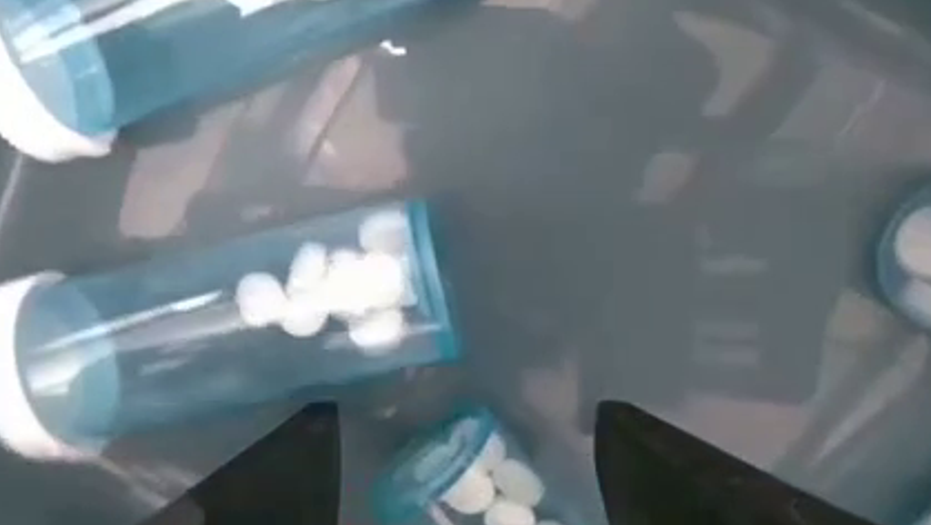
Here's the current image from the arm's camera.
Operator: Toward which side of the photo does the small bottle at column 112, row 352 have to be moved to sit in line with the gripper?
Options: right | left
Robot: right
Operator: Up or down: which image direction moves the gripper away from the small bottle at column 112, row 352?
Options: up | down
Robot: down
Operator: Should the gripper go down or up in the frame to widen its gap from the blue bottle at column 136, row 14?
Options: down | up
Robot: down
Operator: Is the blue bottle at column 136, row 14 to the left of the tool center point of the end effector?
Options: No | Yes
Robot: Yes
